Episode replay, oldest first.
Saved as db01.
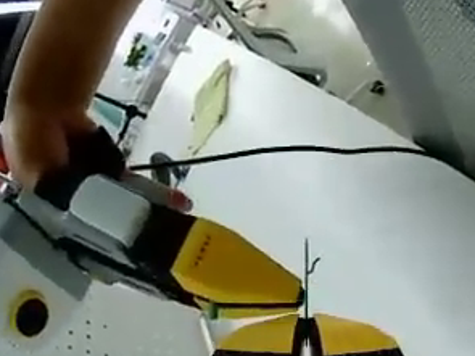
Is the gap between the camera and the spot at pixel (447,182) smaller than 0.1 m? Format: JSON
{"value": false}

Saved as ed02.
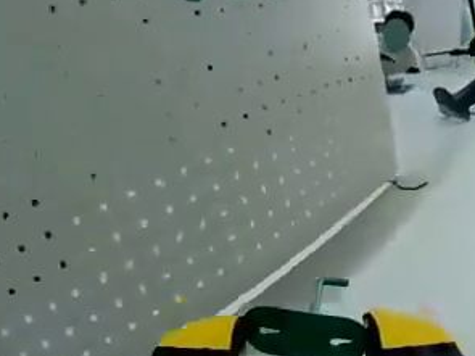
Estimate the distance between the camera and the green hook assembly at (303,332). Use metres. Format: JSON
{"value_m": 0.112}

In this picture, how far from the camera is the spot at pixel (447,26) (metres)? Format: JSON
{"value_m": 4.257}

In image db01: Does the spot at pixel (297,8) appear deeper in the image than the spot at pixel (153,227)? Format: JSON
{"value": true}

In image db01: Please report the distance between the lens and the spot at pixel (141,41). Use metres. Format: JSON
{"value_m": 3.627}

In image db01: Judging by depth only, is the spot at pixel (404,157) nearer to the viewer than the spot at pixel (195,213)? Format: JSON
{"value": true}

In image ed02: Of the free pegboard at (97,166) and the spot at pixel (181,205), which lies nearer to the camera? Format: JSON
{"value": "free pegboard at (97,166)"}

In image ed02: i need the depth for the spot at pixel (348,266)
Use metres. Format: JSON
{"value_m": 0.347}

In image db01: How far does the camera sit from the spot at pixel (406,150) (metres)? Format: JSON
{"value_m": 0.312}

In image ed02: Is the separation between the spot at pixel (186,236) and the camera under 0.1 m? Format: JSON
{"value": false}

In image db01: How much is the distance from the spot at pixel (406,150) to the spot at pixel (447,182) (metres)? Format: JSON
{"value_m": 0.061}

